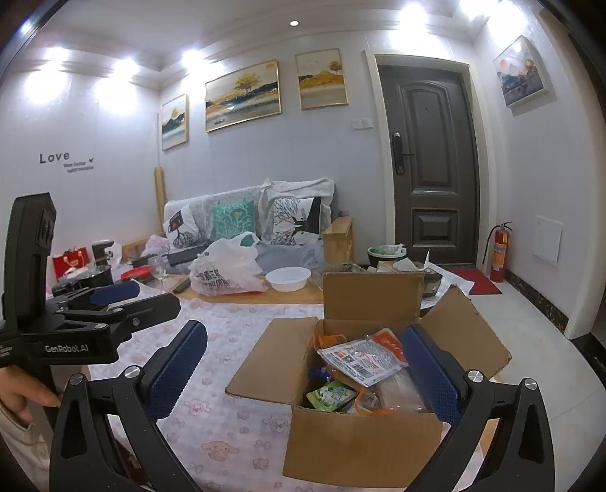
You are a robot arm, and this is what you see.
open box position in the image:
[360, 447]
closest between the fire extinguisher and the point at [143, 278]:
The point at [143, 278]
depth of the sofa:
1.92 m
dark entry door position in the image:
[432, 159]
closer to viewer the point at [316, 302] vs the point at [325, 161]:
The point at [316, 302]
